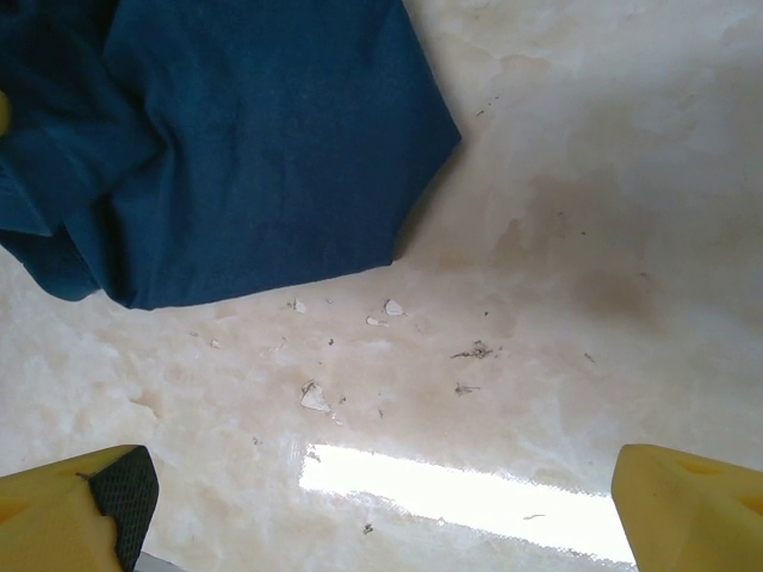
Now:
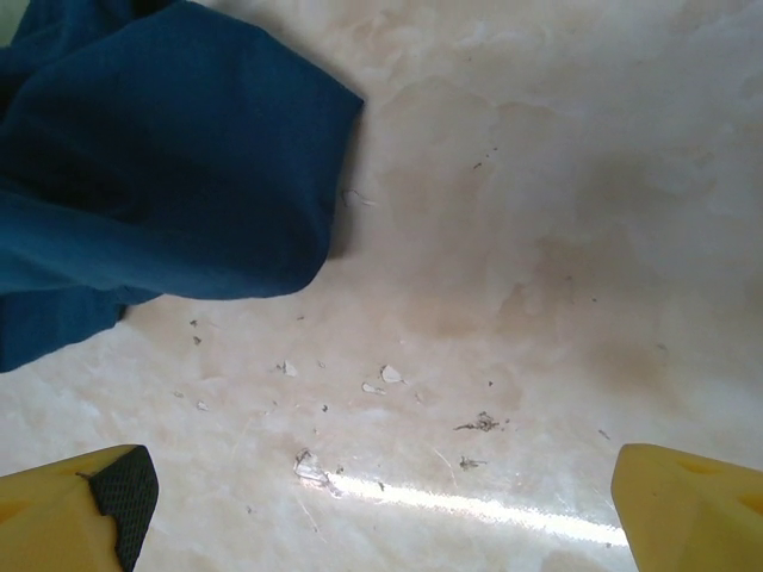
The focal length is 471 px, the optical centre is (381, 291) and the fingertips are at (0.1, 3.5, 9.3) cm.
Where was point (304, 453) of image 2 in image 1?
[310, 385]
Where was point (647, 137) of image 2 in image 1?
[636, 83]
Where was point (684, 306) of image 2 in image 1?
[666, 238]
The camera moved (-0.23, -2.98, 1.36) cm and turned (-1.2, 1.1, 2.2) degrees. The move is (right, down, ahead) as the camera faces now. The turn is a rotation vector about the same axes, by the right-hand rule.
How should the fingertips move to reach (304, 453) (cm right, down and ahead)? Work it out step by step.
Match in image 1: (310, 385)
Lens distortion: small
Corrected for the turn = (310, 385) rotated by (1.2, -1.1, -2.2) degrees = (305, 378)
Disparity in y = 378 - 453 = -75 px
Pixels from centre = 378 - 291 = 87 px
Depth = (focal length * move down - pixels from centre * move ahead) / disparity = (471 * (-2.98) - 87 * 1.36) / (-75) = (-1403.58 - 118.32) / (-75) = -1521.9 / (-75) = 20.3 cm
Right of the camera = (x - centre x) * depth / focal length = (304 - 381) * 20.3 / 471 = -3.3 cm
Down from the camera = (y - centre y) * depth / focal length = (453 - 291) * 20.3 / 471 = 7.0 cm
From the fingertips = (right, down, depth) - fingertips = (-3.3, 7.0, 20.3) - (0.1, 3.5, 9.3) = (-3.4, 3.5, 11.0) cm
Between the fingers? no
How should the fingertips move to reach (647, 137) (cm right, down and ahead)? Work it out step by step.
Match in image 1: (636, 83)
Lens distortion: small
Corrected for the turn = (636, 83) rotated by (1.2, -1.1, -2.2) degrees = (619, 64)
Disparity in y = 64 - 137 = -73 px
Pixels from centre = 64 - 291 = -227 px
Depth = (focal length * move down - pixels from centre * move ahead) / disparity = (471 * (-2.98) - (-227) * 1.36) / (-73) = (-1403.58 - (-308.72)) / (-73) = -1094.86 / (-73) = 15.0 cm
Right of the camera = (x - centre x) * depth / focal length = (647 - 381) * 15.0 / 471 = 8.5 cm
Down from the camera = (y - centre y) * depth / focal length = (137 - 291) * 15.0 / 471 = -4.9 cm
From the fingertips = (right, down, depth) - fingertips = (8.5, -4.9, 15.0) - (0.1, 3.5, 9.3) = (8.4, -8.4, 5.7) cm
Between the fingers? no
